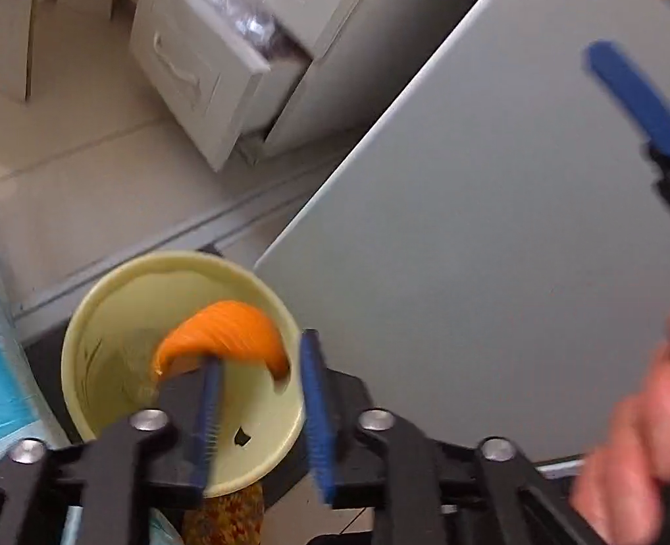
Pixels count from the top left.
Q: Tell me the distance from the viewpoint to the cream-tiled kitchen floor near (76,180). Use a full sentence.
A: The camera depth at the cream-tiled kitchen floor near (76,180) is 56.1 centimeters.
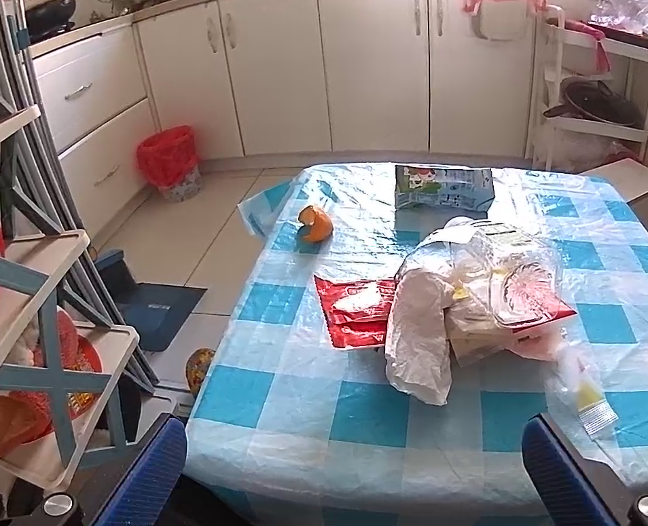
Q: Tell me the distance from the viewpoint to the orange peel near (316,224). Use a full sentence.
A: The camera depth at the orange peel near (316,224) is 47.5 centimeters.
